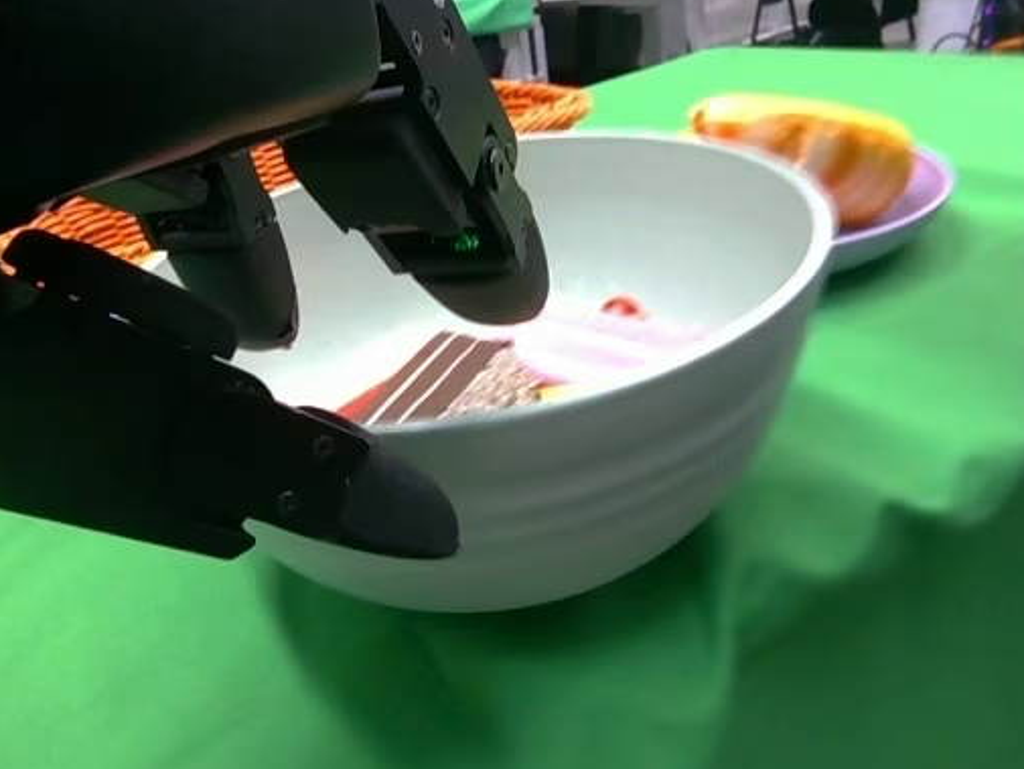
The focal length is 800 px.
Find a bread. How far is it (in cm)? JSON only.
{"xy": [856, 151], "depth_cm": 36.0}
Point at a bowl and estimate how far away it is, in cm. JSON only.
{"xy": [576, 490], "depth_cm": 17.5}
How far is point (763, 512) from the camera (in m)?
0.244
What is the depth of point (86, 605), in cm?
26.1
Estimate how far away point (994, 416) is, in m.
0.264
